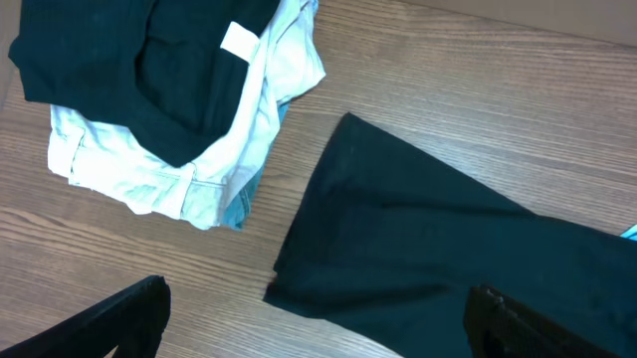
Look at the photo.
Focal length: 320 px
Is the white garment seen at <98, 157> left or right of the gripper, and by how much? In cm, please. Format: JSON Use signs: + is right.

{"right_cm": -23.1}

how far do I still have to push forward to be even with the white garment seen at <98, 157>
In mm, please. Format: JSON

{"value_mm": 240}

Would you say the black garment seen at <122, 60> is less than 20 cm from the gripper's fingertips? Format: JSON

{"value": false}

